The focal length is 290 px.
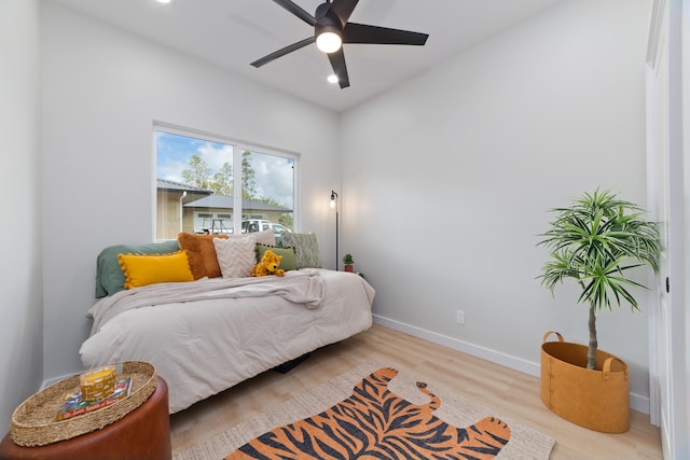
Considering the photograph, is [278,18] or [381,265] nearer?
[278,18]

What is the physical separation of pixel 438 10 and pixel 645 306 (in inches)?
98.6

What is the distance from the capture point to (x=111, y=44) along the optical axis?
94.8 inches

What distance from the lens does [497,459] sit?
1.44 metres

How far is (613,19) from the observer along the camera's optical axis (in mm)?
1929

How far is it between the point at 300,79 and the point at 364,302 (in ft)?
8.33

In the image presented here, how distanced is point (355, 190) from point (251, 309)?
90.5 inches

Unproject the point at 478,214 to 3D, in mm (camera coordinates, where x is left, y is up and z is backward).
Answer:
(-1213, 137, -2623)

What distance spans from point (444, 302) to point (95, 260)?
3.11 metres

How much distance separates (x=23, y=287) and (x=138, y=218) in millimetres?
1018

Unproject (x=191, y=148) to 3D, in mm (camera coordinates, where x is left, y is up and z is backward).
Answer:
(1596, 851, -2992)

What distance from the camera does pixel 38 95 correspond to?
201cm

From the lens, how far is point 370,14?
88.9 inches

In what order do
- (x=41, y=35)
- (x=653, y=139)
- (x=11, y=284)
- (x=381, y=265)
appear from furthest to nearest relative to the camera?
1. (x=381, y=265)
2. (x=41, y=35)
3. (x=653, y=139)
4. (x=11, y=284)

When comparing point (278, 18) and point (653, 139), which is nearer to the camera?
point (653, 139)

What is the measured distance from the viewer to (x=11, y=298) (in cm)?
141

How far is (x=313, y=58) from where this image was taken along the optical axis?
2.84 metres

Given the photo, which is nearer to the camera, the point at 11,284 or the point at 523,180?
the point at 11,284

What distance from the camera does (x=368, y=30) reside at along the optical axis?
187cm

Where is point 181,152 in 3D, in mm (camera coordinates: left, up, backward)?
(1661, 789, -2928)

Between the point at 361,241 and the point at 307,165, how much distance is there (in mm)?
1235

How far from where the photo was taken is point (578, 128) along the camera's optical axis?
208cm

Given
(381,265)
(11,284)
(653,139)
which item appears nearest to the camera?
(11,284)
